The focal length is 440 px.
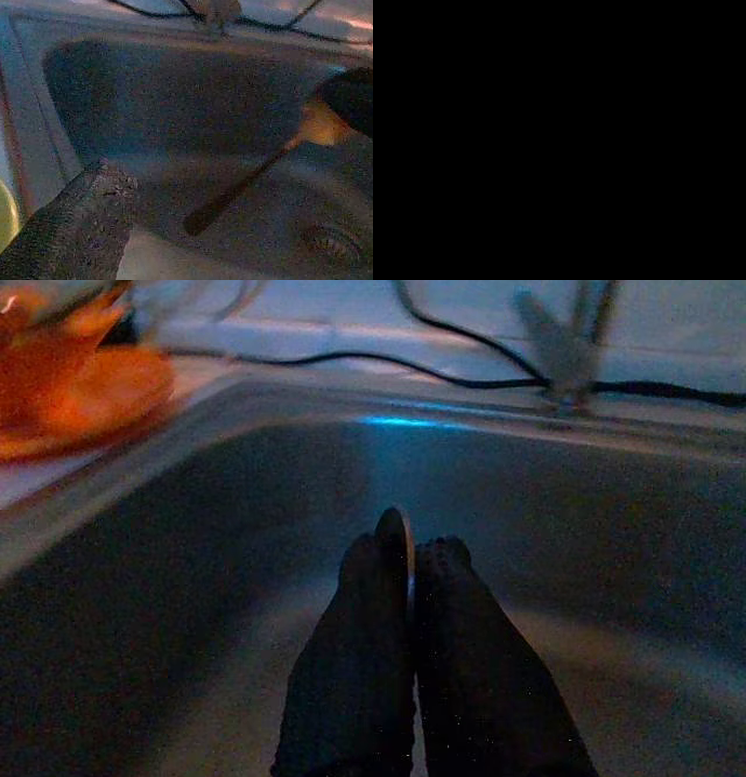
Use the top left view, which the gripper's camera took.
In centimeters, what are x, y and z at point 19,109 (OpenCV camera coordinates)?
(-9.8, -1.8, 26.9)

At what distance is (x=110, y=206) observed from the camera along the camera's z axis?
3.40 inches

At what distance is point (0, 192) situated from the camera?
174 mm

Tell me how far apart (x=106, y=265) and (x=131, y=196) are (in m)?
0.019

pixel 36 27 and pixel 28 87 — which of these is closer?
pixel 28 87

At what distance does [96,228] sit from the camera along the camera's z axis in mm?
79

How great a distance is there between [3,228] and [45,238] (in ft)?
0.328

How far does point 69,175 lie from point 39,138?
3.7 cm

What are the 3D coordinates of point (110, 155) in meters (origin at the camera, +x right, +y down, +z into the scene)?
(-0.084, 0.017, 0.494)

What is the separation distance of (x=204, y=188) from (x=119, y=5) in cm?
23.7

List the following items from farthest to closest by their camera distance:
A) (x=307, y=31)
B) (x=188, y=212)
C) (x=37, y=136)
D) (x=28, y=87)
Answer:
(x=307, y=31), (x=188, y=212), (x=28, y=87), (x=37, y=136)

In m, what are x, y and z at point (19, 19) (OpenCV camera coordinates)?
(-0.148, -0.107, 0.407)

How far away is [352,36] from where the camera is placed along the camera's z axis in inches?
27.23

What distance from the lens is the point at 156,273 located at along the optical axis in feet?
0.576

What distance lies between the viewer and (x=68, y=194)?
8.4 centimetres

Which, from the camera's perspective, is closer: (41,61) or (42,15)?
(41,61)

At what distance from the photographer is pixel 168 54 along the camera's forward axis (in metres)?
0.486

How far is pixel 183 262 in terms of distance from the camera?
0.184 metres

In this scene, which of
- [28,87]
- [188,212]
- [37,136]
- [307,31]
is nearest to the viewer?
[37,136]

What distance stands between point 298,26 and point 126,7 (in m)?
0.276

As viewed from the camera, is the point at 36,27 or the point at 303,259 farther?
the point at 303,259

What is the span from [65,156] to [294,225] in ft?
1.236

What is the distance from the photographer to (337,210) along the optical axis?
1.920ft
